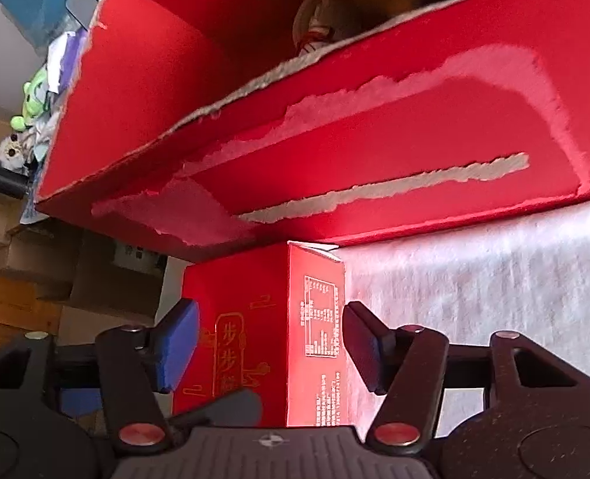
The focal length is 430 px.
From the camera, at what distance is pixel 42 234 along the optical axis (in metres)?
1.090

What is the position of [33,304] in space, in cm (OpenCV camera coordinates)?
(-146.3, 39.8, 212.0)

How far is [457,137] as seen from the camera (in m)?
0.124

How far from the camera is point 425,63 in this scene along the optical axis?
0.095 metres

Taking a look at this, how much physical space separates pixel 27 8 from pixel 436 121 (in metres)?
0.990

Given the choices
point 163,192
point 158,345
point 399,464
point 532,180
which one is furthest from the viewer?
point 163,192

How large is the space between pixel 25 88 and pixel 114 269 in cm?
62.8

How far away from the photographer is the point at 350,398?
0.208m

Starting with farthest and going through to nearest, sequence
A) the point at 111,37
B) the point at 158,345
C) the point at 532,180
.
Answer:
the point at 111,37 → the point at 532,180 → the point at 158,345

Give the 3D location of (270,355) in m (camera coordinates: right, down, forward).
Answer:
(-0.011, 0.053, 0.195)

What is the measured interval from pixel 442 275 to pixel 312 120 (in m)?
0.113

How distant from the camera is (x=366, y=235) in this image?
21.3 centimetres

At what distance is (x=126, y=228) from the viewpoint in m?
0.237

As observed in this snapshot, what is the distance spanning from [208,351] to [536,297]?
0.163m

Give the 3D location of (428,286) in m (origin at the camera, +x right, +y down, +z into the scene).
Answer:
(0.064, 0.023, 0.201)

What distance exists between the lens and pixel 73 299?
1194 mm

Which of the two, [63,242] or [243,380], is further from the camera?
[63,242]

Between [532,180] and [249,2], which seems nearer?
[532,180]

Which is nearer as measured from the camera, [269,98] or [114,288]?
[269,98]

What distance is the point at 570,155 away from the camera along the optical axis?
0.127 metres

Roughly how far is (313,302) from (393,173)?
80mm

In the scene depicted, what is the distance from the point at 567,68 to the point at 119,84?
10.84 inches

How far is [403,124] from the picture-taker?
0.393 ft
